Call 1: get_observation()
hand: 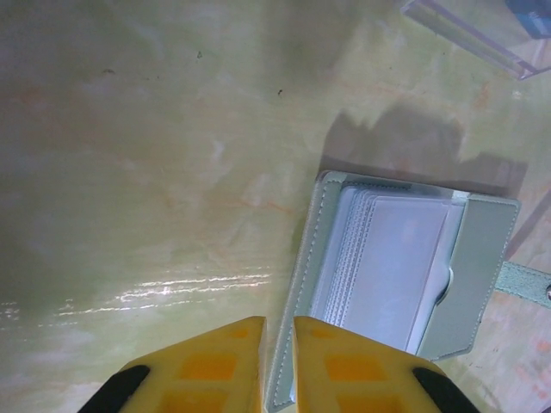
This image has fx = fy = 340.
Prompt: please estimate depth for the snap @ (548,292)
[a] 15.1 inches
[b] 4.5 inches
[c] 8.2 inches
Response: [c]

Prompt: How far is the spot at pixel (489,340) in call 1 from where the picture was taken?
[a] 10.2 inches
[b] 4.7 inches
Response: [a]

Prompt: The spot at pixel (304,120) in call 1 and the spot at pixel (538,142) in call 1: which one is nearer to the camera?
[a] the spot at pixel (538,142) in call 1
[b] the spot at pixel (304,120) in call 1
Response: [b]

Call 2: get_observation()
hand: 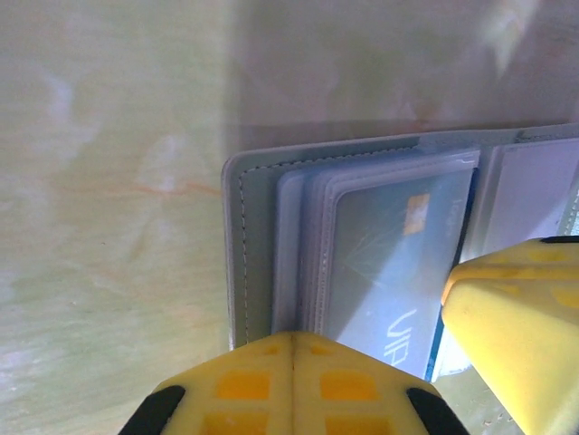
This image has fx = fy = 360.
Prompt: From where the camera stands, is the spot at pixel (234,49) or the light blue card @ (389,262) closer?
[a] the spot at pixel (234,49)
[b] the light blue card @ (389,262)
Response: [a]

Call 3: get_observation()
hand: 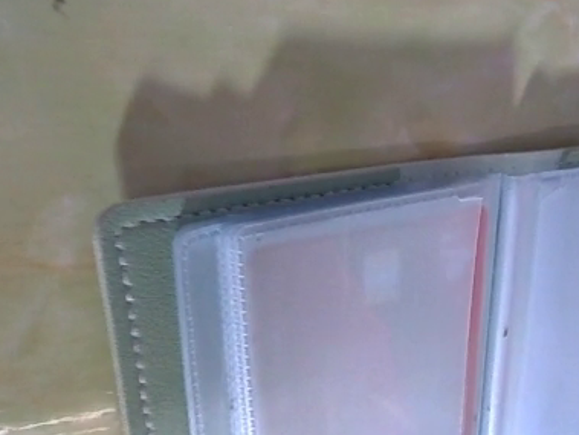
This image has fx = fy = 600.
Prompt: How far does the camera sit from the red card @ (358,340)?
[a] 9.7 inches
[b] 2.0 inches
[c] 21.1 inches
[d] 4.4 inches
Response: [d]

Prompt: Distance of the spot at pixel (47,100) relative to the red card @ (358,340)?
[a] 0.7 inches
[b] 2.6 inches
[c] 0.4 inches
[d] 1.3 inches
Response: [b]

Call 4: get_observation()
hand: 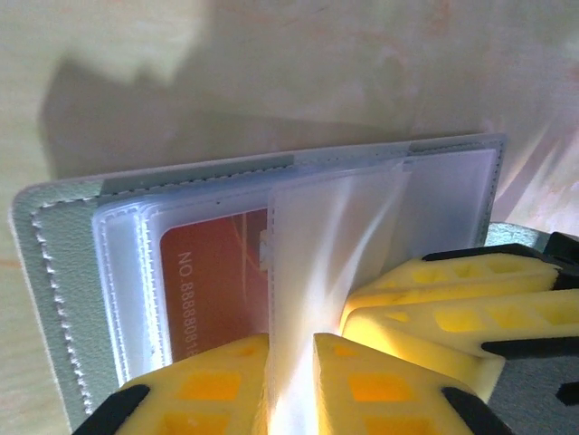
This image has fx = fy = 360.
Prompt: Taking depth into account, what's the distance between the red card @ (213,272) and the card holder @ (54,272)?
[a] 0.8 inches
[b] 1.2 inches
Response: [b]

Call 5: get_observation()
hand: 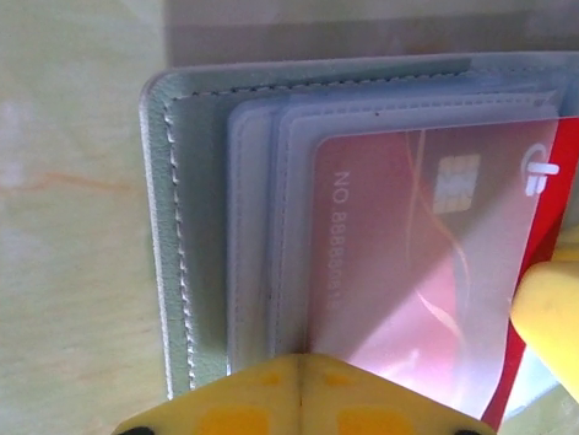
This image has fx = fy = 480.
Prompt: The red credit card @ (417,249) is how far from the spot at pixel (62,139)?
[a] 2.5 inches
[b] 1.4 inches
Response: [a]

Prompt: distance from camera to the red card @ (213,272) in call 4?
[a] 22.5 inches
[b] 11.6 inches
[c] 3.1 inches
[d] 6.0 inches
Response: [c]

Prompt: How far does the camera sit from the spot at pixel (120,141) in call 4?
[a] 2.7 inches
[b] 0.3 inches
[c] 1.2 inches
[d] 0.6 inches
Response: [a]

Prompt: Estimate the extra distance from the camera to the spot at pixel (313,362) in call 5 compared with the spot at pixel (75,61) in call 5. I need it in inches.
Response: 0.9 inches

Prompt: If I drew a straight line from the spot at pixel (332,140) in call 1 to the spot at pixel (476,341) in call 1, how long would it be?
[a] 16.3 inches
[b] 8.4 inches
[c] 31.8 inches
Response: [b]

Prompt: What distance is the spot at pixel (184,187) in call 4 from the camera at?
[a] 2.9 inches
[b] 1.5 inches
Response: [a]

